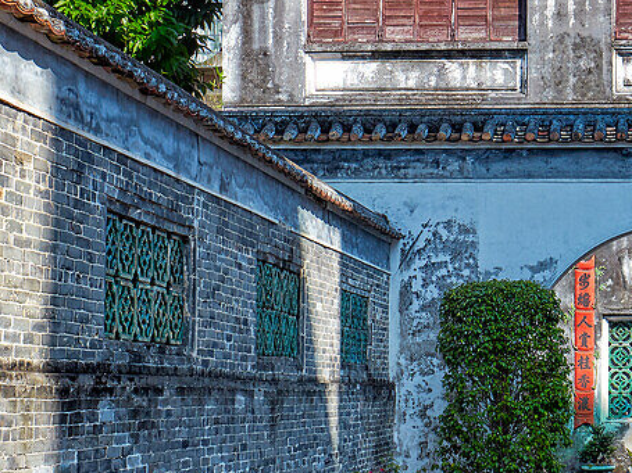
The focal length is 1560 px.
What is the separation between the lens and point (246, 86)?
48.8ft

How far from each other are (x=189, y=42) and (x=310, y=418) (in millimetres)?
6578

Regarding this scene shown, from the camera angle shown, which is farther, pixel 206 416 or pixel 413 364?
pixel 413 364

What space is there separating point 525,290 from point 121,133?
22.5 ft

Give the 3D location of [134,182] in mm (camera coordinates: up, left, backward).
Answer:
(247, 817, -7179)

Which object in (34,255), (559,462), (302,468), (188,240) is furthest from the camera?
(559,462)

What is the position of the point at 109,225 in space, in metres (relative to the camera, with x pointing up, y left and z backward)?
(0.05, 0.89, -6.90)

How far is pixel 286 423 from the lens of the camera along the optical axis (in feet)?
32.4

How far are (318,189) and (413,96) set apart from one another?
13.6ft

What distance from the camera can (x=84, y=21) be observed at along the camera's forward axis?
1488 centimetres

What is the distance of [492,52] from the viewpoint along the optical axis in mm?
14493

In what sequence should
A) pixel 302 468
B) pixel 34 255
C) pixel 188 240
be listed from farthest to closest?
pixel 302 468 → pixel 188 240 → pixel 34 255

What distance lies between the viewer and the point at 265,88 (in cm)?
1486

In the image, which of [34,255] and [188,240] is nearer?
[34,255]

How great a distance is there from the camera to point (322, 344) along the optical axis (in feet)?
36.5

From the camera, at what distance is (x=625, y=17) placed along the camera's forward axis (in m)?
14.3

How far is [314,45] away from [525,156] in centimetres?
239

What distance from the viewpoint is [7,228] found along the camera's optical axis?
580 cm

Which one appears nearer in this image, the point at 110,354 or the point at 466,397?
the point at 110,354

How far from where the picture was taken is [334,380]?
11442 mm

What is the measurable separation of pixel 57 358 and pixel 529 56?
8922 mm

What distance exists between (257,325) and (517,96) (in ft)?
19.1

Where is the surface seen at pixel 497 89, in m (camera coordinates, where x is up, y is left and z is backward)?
(1.38, -1.70, -14.45)
